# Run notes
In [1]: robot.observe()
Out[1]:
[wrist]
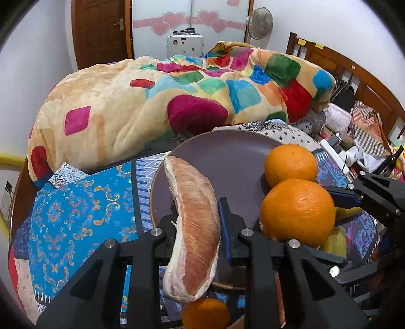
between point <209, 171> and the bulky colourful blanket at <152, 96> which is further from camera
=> the bulky colourful blanket at <152, 96>
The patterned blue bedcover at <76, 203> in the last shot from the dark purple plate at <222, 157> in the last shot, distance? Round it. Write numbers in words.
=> twenty centimetres
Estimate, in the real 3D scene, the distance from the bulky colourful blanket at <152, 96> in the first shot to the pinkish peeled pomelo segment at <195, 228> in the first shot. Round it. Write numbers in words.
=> thirty-five centimetres
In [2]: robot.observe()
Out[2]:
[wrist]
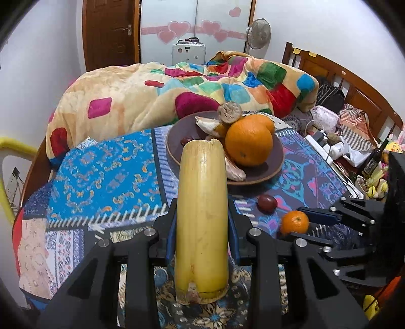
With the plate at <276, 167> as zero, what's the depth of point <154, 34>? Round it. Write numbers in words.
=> one hundred twelve centimetres
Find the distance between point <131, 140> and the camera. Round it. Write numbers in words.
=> twenty-seven centimetres
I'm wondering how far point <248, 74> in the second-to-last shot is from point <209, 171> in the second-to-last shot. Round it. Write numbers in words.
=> sixty-four centimetres
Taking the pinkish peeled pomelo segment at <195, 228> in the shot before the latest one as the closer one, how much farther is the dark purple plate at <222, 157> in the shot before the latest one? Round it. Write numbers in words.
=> twelve centimetres
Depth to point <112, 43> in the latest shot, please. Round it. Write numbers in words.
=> one hundred fifty-one centimetres
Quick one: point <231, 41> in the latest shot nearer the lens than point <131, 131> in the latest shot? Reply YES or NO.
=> NO
